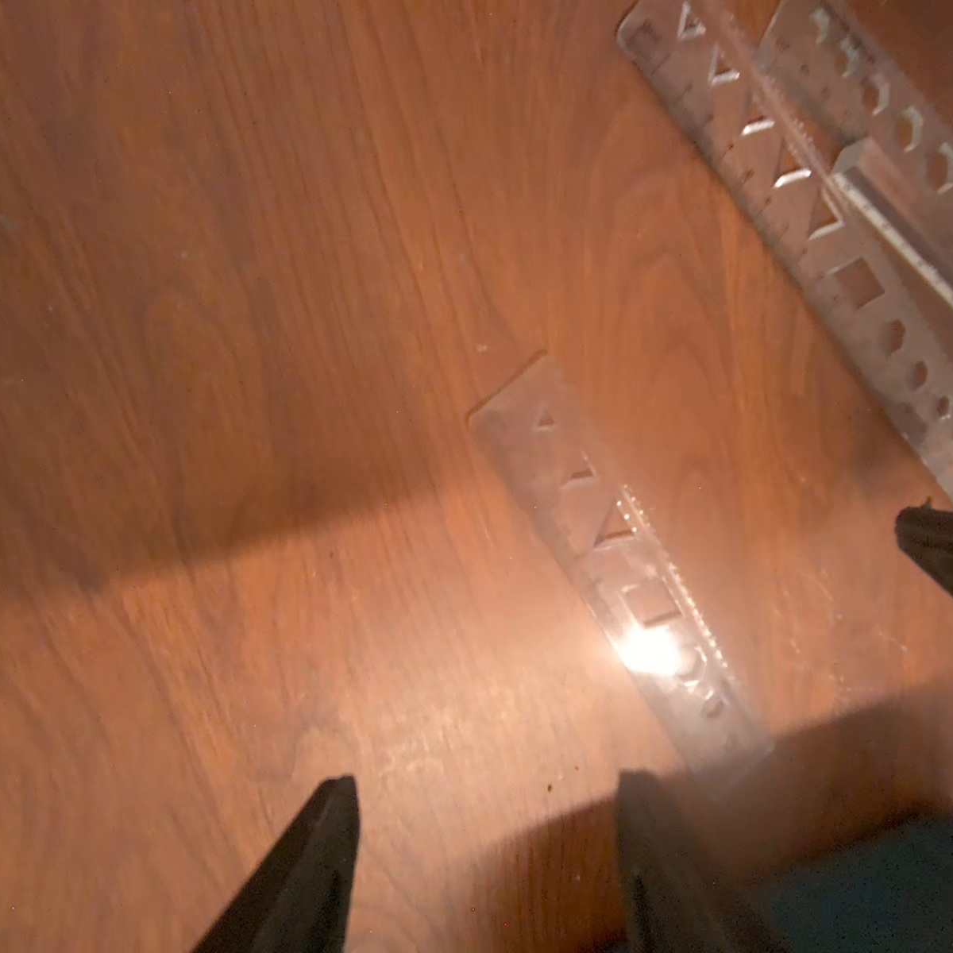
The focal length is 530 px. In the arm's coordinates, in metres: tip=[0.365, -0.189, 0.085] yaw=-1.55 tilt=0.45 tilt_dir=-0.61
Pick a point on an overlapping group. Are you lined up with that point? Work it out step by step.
Overlapping group: at (881, 240)
Spot straight below the gripper: (431, 635)
Offset right in the picture: about 0.157 m
Offset up in the picture: about 0.118 m
Picture right, in the arm's axes = (cos(yaw), sin(yaw)) = (cos(-1.55), sin(-1.55)) = (0.021, -1.000)
Picture up, in the arm's axes = (-sin(yaw), cos(yaw)) = (1.000, 0.021)
Move = offset right * picture right + offset up * picture up = 0.157 * (0.021, -1.000) + 0.118 * (1.000, 0.021) = (0.121, -0.155) m
Goal = tip + move = (0.365, -0.189) + (0.121, -0.155) = (0.486, -0.344) m
Length of the move = sqrt(0.121^2 + (-0.155)^2) = 0.197 m
Lined up (within 0.02 m)? 0.197 >= 0.02, so no
